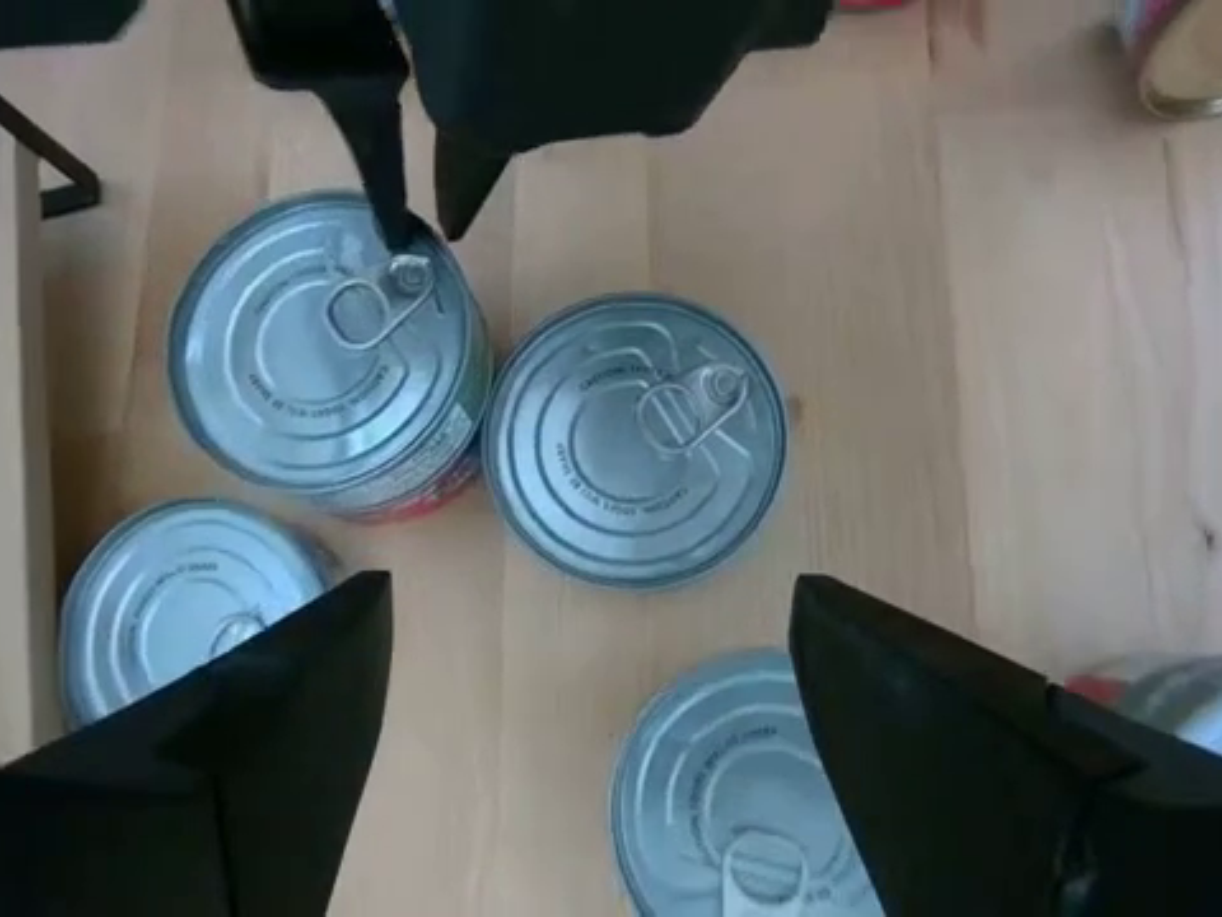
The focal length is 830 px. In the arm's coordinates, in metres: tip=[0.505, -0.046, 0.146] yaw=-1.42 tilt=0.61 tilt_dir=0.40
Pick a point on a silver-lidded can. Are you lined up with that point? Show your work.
Silver-lidded can: at (635, 424)
Going straight down, the gripper lands at: (638, 641)
Gap right in the image ≈ 0.003 m
Gap up in the image ≈ 0.059 m
Image right, in the arm's axes = (cos(yaw), sin(yaw)) = (cos(-1.42), sin(-1.42)) = (0.150, -0.989)
Image up, in the arm's axes = (-sin(yaw), cos(yaw)) = (0.989, 0.150)
Move = gap right · image right + gap up · image up = 0.003 · (0.150, -0.989) + 0.059 · (0.989, 0.150) = (0.059, 0.006) m
Goal = tip + move = (0.505, -0.046) + (0.059, 0.006) = (0.564, -0.040) m
Length of the move = √(0.059² + 0.006²) = 0.059 m
Lined up (within 0.02 m)? 0.059 ≥ 0.02, so no
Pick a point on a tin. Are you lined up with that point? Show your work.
Tin: at (199, 571)
Going straight down, the gripper lands at: (638, 641)
Gap right in the image ≈ -0.130 m
Gap up in the image ≈ 0.020 m
Image right, in the arm's axes = (cos(yaw), sin(yaw)) = (cos(-1.42), sin(-1.42)) = (0.150, -0.989)
Image up, in the arm's axes = (-sin(yaw), cos(yaw)) = (0.989, 0.150)
Move = gap right · image right + gap up · image up = -0.130 · (0.150, -0.989) + 0.020 · (0.989, 0.150) = (0.000, 0.132) m
Goal = tip + move = (0.505, -0.046) + (0.000, 0.132) = (0.505, 0.086) m
Length of the move = √(0.000² + 0.132²) = 0.132 m
Lined up (within 0.02 m)? 0.132 ≥ 0.02, so no
